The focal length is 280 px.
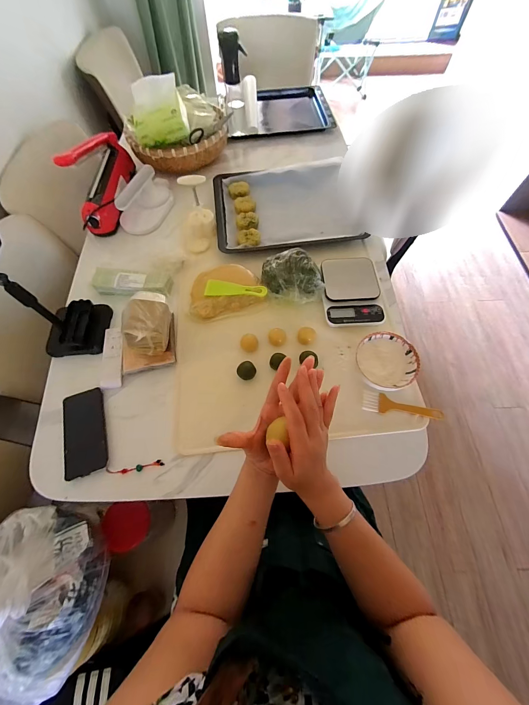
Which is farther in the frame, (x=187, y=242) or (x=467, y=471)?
(x=467, y=471)

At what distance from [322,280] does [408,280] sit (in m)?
1.180

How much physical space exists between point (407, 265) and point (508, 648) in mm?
1641

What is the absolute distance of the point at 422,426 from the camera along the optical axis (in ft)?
1.691

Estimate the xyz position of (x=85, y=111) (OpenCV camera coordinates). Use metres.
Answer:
(-0.723, -0.973, 1.112)

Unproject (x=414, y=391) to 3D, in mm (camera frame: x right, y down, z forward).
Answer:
(300, 79, 549)

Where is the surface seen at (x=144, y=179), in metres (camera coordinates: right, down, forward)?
(-0.323, -0.467, 0.744)

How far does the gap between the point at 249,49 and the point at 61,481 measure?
2.835 m

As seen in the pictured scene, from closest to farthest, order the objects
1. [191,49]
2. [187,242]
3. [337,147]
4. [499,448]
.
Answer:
[187,242], [337,147], [499,448], [191,49]

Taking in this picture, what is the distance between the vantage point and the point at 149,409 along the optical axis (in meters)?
0.546

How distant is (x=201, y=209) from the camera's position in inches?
27.92

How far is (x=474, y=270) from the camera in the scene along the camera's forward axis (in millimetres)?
1588

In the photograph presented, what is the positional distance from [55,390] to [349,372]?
1.963 ft

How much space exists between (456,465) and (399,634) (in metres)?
1.074

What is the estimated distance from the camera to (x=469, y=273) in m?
1.585

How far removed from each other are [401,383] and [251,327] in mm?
326

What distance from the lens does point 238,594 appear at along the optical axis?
350 millimetres

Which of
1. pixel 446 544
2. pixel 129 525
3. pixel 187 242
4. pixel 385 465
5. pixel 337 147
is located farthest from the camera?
pixel 446 544

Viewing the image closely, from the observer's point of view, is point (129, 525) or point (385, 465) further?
point (129, 525)

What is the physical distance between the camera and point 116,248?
0.749 m

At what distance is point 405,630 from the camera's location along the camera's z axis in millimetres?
305

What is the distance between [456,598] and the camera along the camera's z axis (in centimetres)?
99.3

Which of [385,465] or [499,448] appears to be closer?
[385,465]
